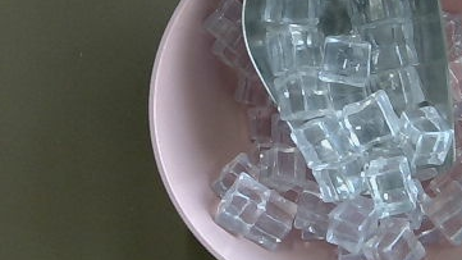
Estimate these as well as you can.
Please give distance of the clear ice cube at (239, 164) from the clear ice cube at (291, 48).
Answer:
Going straight from the clear ice cube at (239, 164) to the clear ice cube at (291, 48) covers 7.8 cm.
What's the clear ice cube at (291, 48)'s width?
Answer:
A gripper closing on the clear ice cube at (291, 48) needs an opening of about 2.8 cm.
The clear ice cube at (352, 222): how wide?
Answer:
The estimated width of the clear ice cube at (352, 222) is 2.5 cm.
